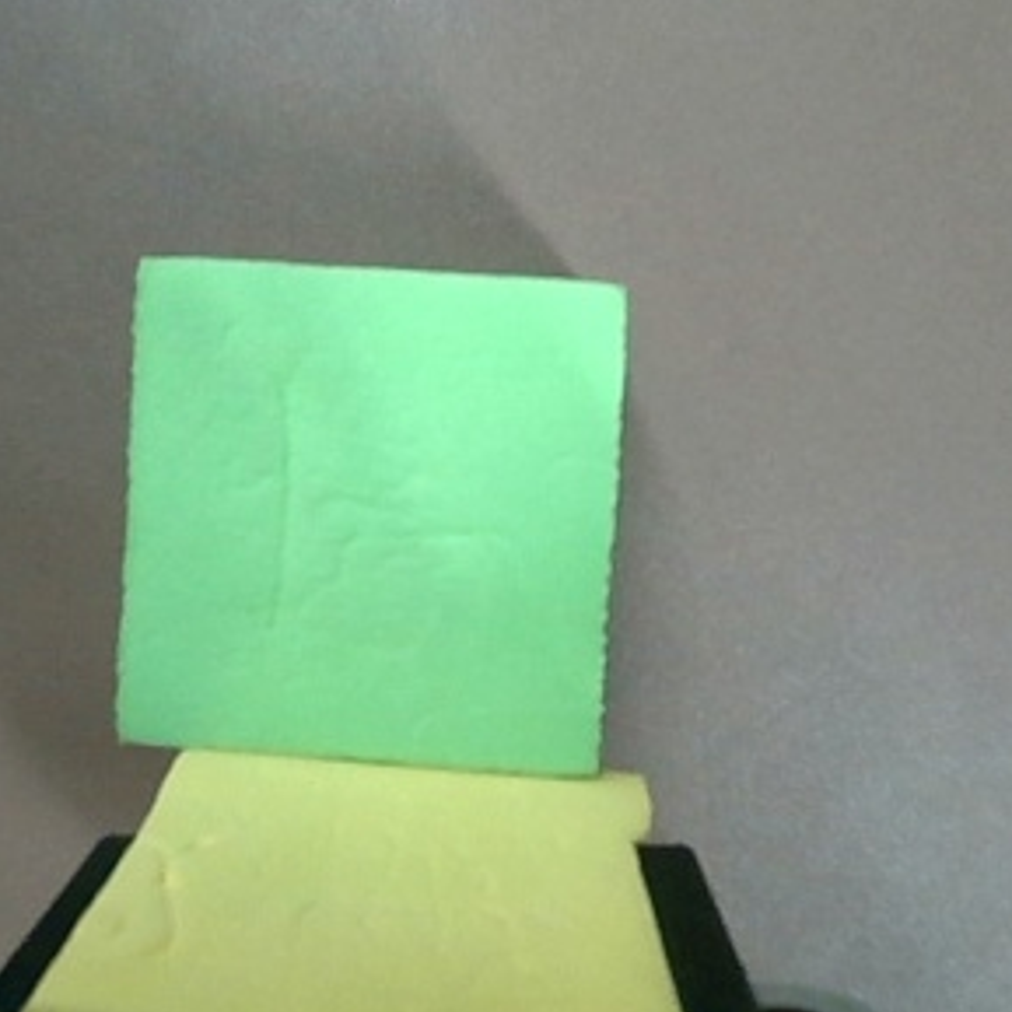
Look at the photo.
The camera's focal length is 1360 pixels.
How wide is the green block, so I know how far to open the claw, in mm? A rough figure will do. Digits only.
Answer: 58
